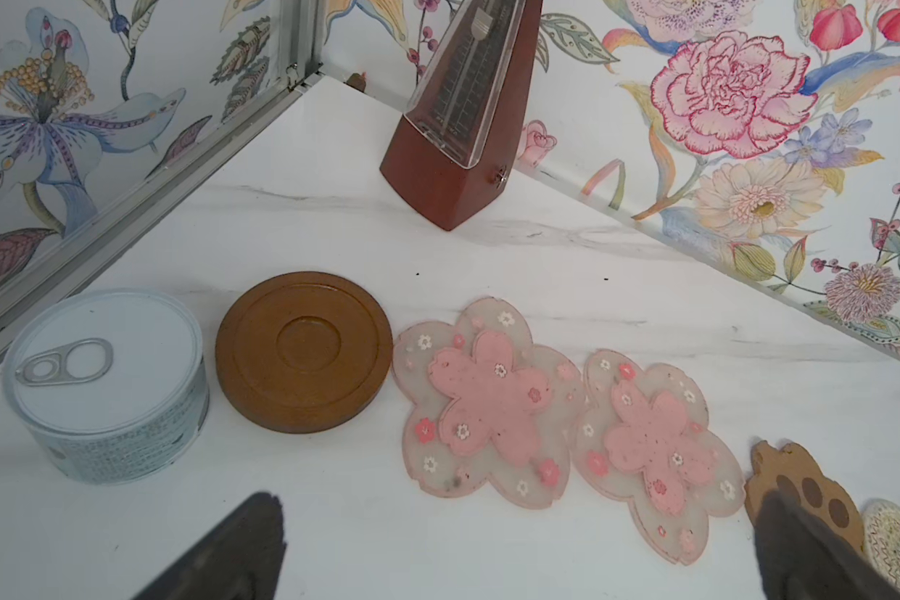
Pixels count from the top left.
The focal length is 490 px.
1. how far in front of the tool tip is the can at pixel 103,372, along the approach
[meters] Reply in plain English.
Projected onto the approach axis, the distance from the fingertips to the can at pixel 103,372 comes to 0.121 m.
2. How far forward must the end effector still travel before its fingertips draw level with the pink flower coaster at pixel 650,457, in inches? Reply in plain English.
The pink flower coaster at pixel 650,457 lies ahead of the gripper tips, along the gripper axis, by 8.3 in.
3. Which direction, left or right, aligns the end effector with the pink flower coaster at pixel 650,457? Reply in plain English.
From the hand's current position, the pink flower coaster at pixel 650,457 is to the right.
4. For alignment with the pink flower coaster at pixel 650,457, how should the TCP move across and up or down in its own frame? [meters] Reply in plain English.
The alignment correction needed for the pink flower coaster at pixel 650,457 in the gripper's frame is 0.106 m to the right and 0.224 m down.
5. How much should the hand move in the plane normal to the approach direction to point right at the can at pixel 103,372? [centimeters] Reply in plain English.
Aligning the claw with the can at pixel 103,372 in the tool frame takes 19.4 cm to the left and 6.6 cm down.
